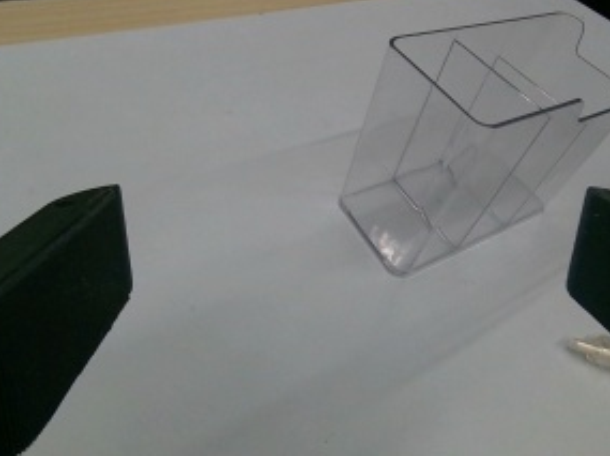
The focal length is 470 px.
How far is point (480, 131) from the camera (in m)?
0.168
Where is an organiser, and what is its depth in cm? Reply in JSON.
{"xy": [450, 178], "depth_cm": 18.8}
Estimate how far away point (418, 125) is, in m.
0.192
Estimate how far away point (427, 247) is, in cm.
22.5
